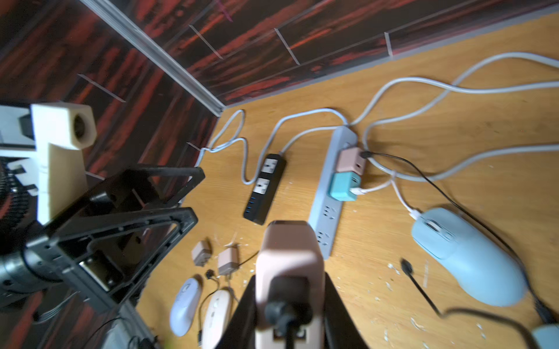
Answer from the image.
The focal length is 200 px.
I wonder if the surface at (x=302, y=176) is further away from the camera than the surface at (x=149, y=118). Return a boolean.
false
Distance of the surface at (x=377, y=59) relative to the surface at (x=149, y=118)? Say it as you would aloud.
seven hundred twenty-five millimetres
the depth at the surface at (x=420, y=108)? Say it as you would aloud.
three hundred forty-five millimetres
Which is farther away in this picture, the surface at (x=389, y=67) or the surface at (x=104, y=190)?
the surface at (x=389, y=67)
